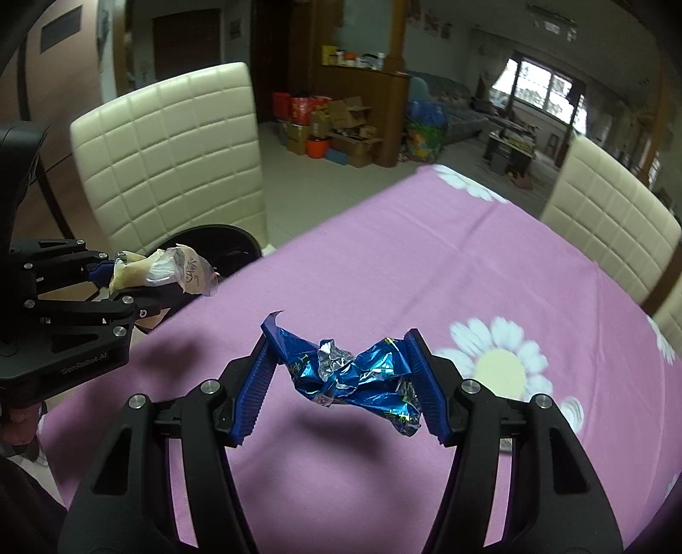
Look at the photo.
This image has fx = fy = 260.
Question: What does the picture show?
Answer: A gripper holds a crumpled, shiny wrapper over a flower-patterned tablecloth, with another gripper holding a pale wrapper near a black bin and a living area behind.

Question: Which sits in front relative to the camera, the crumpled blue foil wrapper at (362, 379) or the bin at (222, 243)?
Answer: the crumpled blue foil wrapper

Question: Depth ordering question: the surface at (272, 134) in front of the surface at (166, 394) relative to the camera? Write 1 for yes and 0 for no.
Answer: 0

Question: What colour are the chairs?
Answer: The chairs are cream.

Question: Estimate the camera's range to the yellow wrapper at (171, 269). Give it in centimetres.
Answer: It's 12.4 cm away.

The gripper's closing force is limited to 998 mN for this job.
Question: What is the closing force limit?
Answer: The closing force limit is 998 mN.

